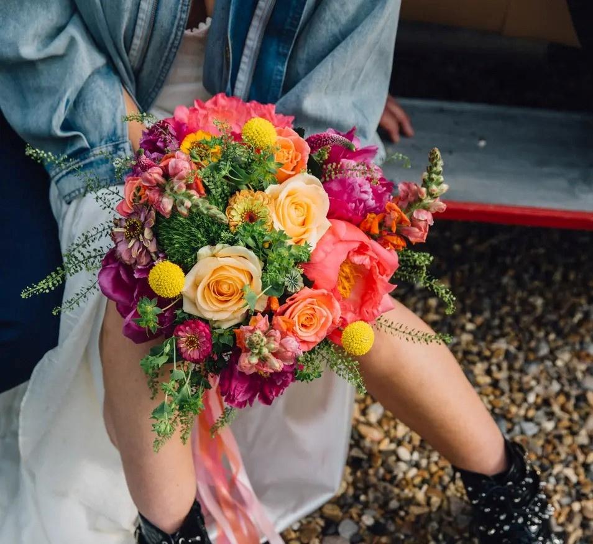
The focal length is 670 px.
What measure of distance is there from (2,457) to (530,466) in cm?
113

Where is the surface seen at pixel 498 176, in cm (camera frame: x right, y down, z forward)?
(47, -22, 155)

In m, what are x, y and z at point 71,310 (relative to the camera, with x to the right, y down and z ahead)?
(-0.37, 0.06, 1.09)

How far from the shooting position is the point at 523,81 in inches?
86.8

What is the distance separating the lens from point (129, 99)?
50.1 inches

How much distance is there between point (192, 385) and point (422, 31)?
1610mm

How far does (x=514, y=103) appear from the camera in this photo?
215 centimetres

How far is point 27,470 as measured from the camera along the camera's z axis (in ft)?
4.50

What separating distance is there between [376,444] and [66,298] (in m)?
0.81

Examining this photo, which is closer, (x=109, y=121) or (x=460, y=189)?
(x=109, y=121)

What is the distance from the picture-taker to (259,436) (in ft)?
4.77

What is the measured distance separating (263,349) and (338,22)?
2.28 feet

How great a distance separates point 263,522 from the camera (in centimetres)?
137

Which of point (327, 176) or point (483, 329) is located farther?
point (483, 329)

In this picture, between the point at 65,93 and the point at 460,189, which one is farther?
the point at 460,189

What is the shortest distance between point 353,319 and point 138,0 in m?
0.73

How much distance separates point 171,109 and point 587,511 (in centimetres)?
123

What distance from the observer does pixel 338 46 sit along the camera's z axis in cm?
120

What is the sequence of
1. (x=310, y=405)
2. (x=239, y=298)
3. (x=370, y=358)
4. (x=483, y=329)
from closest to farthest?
(x=239, y=298)
(x=370, y=358)
(x=310, y=405)
(x=483, y=329)

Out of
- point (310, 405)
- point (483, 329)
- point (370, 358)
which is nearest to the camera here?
point (370, 358)

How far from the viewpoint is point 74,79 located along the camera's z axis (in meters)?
1.20

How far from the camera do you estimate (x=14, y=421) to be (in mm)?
1547

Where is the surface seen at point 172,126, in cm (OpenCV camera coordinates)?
(-17, -20, 90)
